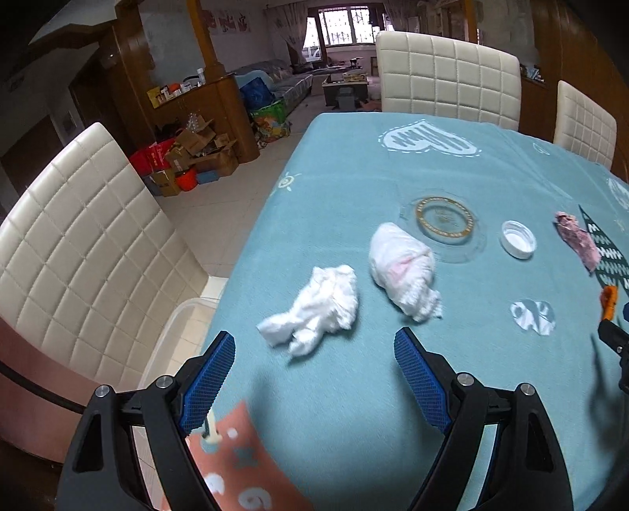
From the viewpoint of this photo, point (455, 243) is 0.183 m away.
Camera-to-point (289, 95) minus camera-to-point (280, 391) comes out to 2.515 m.
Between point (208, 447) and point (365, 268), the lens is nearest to point (208, 447).
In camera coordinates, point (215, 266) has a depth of 1.287 m.
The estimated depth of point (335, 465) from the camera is 0.102 m.
